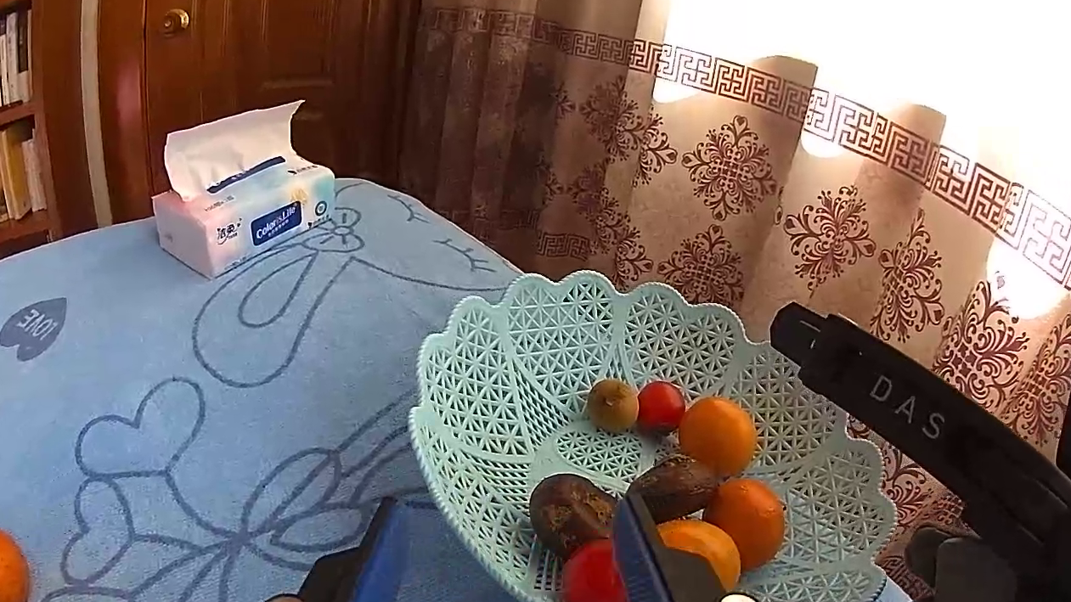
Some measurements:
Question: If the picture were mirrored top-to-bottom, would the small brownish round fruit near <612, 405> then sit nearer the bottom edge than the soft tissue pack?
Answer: No

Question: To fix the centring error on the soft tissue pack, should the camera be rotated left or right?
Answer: Left

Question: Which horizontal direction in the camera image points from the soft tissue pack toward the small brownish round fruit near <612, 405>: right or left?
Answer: Right

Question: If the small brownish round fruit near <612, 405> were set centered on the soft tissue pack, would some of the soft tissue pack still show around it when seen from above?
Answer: Yes

